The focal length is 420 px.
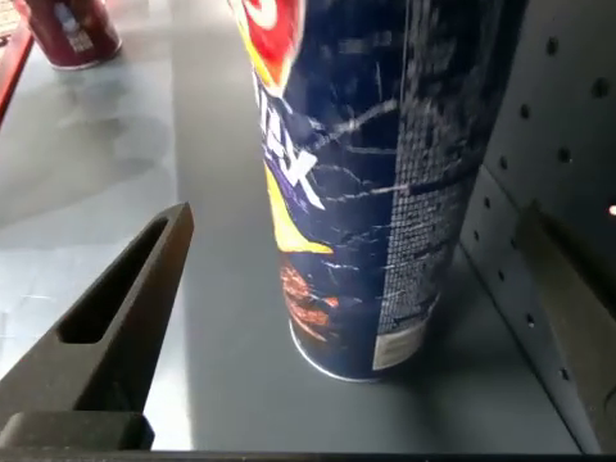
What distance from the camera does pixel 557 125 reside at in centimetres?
14.4

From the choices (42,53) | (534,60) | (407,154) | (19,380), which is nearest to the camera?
(19,380)

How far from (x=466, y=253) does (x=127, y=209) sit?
218mm

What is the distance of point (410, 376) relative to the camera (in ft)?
0.655

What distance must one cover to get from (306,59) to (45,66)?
440 mm

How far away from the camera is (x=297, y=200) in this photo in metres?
0.111

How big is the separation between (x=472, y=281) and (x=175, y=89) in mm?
296

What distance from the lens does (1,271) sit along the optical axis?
260 mm

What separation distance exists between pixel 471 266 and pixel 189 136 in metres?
0.228

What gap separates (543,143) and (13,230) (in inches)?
12.21

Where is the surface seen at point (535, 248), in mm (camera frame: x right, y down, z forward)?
(60, 5, 107)

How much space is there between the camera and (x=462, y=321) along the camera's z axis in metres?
0.214

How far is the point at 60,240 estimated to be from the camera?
0.273 m

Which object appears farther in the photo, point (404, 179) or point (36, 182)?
point (36, 182)

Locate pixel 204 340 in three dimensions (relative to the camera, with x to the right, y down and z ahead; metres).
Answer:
(-0.054, 0.058, 0.222)

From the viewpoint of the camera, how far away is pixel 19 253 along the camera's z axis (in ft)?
0.880

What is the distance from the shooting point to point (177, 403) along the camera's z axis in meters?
0.202

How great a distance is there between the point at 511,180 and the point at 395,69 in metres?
0.128

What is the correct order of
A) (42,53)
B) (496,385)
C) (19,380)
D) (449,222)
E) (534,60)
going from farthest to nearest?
(42,53) → (496,385) → (534,60) → (449,222) → (19,380)

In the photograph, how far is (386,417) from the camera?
0.621 ft

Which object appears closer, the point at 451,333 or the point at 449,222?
the point at 449,222

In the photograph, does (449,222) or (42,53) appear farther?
(42,53)

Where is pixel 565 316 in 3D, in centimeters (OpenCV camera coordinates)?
(6.0, 2.0, 9.4)
